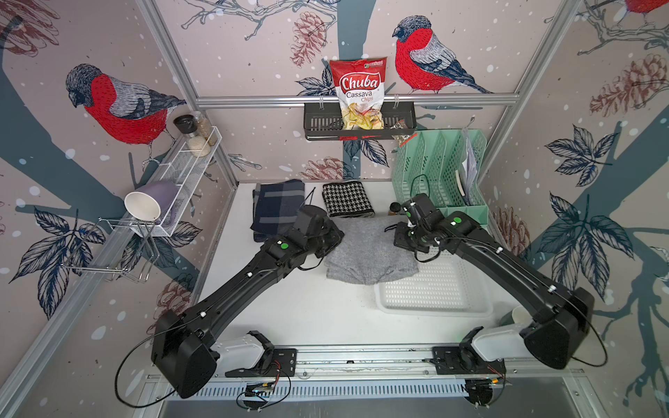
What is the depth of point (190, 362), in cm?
37.7
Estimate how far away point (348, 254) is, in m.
0.74
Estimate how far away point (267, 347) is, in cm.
64.2
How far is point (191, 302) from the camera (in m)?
0.92
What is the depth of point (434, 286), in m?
0.90
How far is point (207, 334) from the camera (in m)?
0.41
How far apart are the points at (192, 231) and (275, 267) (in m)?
0.63
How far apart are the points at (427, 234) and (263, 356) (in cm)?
51.4
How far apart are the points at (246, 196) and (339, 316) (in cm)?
67.9
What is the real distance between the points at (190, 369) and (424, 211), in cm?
51.8
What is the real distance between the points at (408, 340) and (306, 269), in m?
0.44
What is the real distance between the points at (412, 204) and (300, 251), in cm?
27.5
